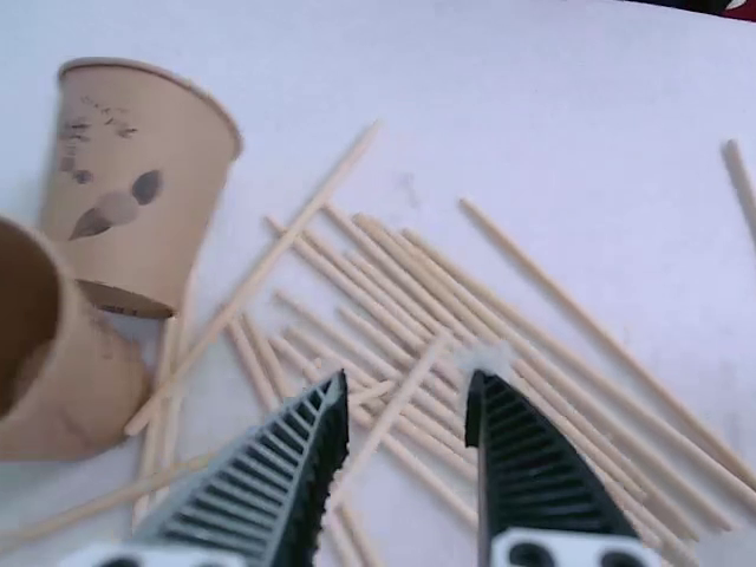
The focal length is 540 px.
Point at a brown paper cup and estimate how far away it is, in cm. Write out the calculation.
Pixel: (148, 147)
Edge pixels: (125, 313), (155, 68)
Size in the image = sqrt((155 - 125)**2 + (313 - 68)**2) = 247 px
Real size ~ 8.1 cm
Depth = focal length * real size / size in the image = 540 * 8.1 / 247 = 17.7 cm
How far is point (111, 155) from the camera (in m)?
0.162
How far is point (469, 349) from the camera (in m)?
0.218
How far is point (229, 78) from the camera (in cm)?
25.0
